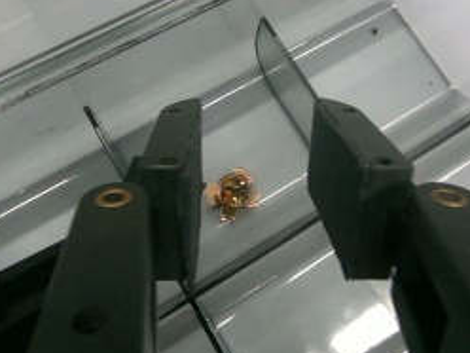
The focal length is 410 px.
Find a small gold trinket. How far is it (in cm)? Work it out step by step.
Pixel: (232, 194)
Edges: (214, 205), (251, 184)
Span in the image = sqrt((251 - 214)^2 + (205 - 184)^2) = 43 px
Physical span: about 1.4 cm
Depth = focal length * physical span / span in the image = 410 * 1.4 / 43 = 13.3 cm
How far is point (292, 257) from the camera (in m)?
0.133
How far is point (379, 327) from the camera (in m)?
0.130
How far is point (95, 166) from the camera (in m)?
0.135
